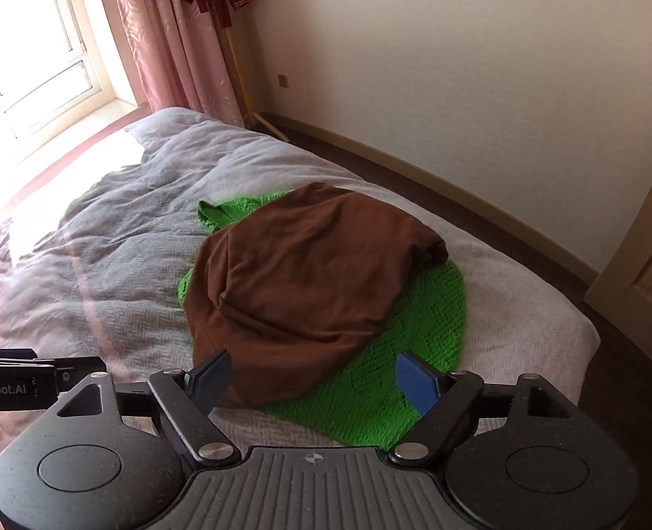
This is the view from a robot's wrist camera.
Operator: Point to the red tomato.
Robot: Not visible.
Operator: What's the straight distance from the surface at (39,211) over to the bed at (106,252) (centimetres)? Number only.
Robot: 53.2
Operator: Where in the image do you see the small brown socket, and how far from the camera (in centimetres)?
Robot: (284,80), 178.1 centimeters
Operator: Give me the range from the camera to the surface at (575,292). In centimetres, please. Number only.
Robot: 105.7
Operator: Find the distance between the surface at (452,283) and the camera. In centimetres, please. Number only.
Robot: 42.1
